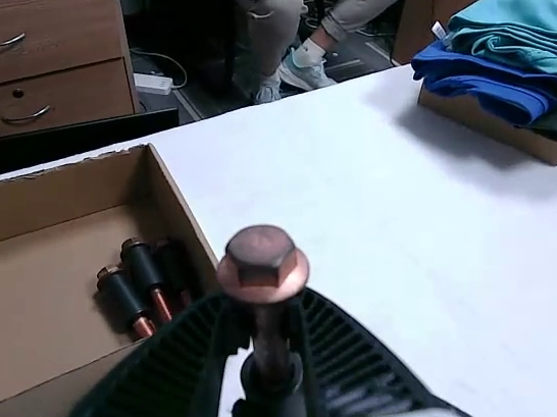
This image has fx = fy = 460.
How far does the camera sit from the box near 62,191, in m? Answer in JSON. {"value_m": 0.333}
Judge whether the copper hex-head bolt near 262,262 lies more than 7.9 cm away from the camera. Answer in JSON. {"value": true}
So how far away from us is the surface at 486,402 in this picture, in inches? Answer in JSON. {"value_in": 10.7}
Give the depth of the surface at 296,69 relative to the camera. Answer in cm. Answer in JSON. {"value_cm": 177.4}
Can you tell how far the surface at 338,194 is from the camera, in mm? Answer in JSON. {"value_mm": 391}
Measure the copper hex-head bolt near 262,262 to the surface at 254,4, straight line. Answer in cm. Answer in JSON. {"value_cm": 129.4}
